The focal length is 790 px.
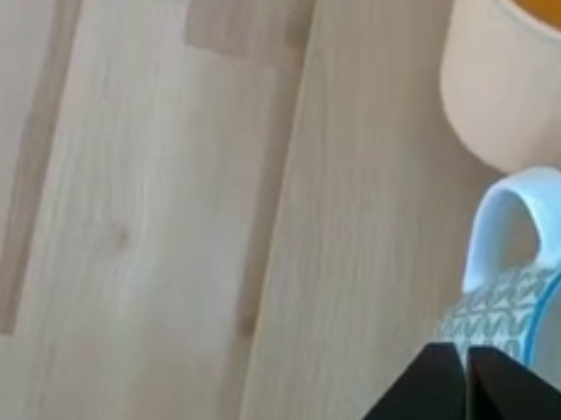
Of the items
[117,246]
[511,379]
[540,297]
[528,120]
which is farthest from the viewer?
[117,246]

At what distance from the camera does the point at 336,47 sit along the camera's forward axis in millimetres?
327

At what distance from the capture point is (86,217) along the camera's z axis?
0.343 m

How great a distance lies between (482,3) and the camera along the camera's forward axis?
240mm

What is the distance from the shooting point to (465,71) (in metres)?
0.268

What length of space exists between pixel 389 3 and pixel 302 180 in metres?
0.087

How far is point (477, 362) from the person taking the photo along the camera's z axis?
0.095 meters

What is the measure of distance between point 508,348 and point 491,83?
3.60 inches

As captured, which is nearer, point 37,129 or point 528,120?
point 528,120

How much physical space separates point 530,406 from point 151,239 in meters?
0.278

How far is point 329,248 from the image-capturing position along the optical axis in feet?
1.033

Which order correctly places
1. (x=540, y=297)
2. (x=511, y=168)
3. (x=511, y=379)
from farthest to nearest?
(x=511, y=168) > (x=540, y=297) > (x=511, y=379)

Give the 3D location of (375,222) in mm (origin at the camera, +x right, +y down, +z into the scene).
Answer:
(39, 5, 319)

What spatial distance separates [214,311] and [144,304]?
0.029 metres

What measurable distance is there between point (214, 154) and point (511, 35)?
158 millimetres

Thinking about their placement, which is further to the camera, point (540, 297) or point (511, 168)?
point (511, 168)

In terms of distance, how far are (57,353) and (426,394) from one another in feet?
0.893

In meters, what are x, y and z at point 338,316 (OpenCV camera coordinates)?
(0.024, 0.043, 0.312)

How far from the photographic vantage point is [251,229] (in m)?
0.354

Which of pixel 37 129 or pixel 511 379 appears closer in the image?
pixel 511 379

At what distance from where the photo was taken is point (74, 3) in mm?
355

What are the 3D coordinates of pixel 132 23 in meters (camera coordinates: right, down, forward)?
(-0.063, -0.081, 0.358)

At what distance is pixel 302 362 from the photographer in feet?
1.006
